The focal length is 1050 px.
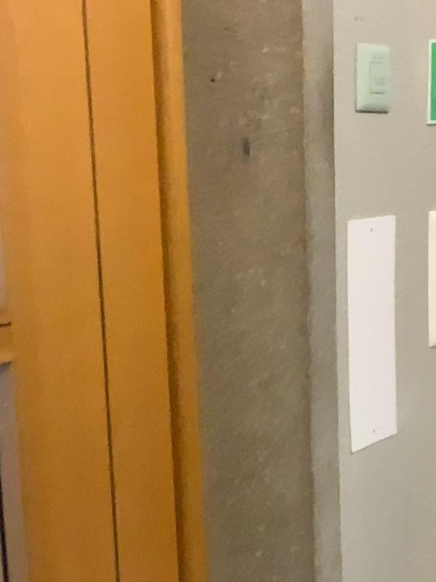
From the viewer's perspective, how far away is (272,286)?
4.46 feet

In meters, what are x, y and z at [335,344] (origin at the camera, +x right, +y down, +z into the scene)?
(0.16, 0.07, 1.39)

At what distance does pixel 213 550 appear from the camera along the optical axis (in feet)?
4.72

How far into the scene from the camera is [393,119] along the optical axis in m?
1.55

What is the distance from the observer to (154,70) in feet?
4.43

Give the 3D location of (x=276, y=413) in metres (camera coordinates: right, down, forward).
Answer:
(0.08, 0.16, 1.37)

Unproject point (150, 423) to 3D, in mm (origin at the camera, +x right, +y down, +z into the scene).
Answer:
(-92, 178, 1402)

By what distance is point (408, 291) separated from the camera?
1599 millimetres

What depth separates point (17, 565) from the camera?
3.99 feet

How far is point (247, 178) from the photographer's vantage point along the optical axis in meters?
1.35

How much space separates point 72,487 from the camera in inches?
51.0

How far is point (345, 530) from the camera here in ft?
5.05
